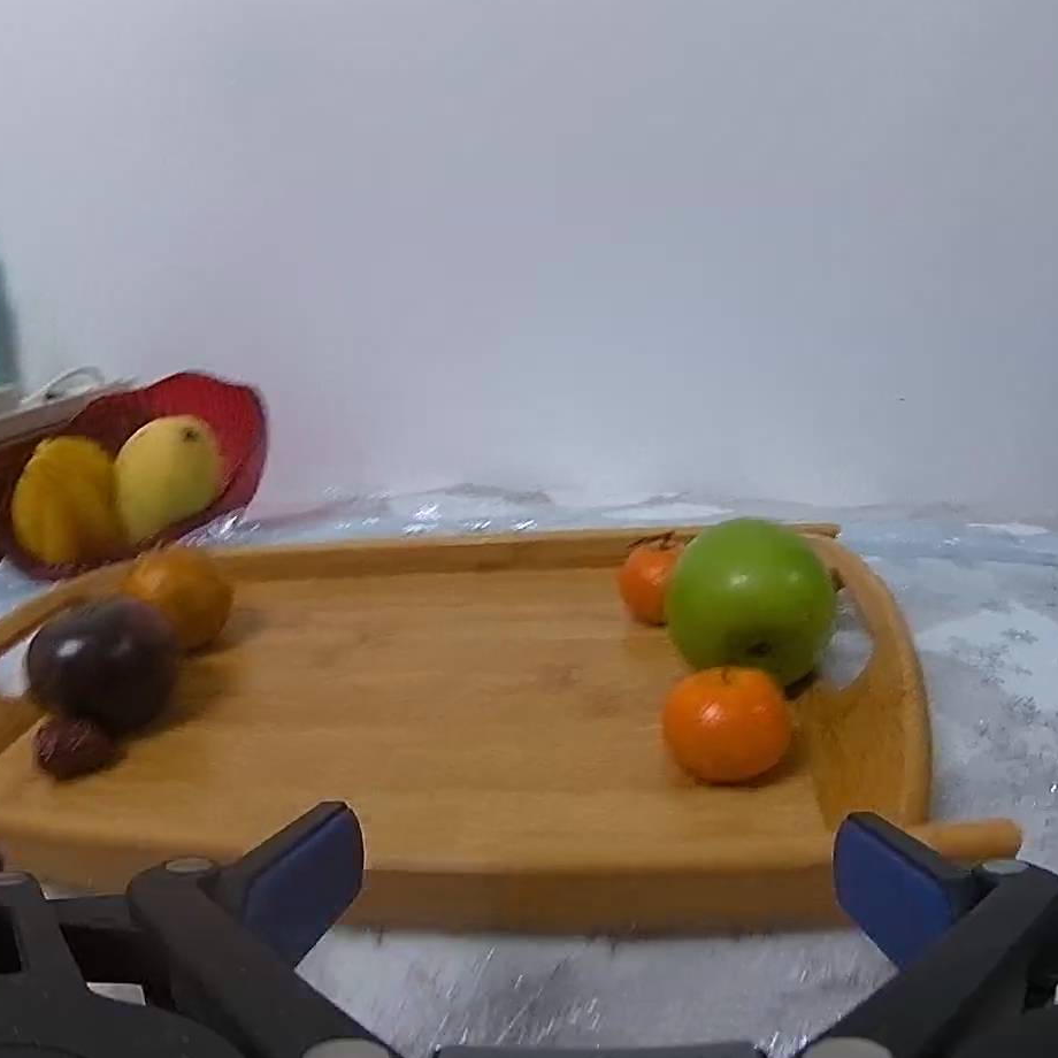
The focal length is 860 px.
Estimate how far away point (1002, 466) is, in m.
0.64
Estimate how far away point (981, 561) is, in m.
0.44
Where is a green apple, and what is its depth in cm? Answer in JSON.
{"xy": [748, 589], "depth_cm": 26.5}
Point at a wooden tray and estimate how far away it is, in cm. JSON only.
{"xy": [473, 692], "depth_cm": 30.4}
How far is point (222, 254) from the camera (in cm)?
67.8
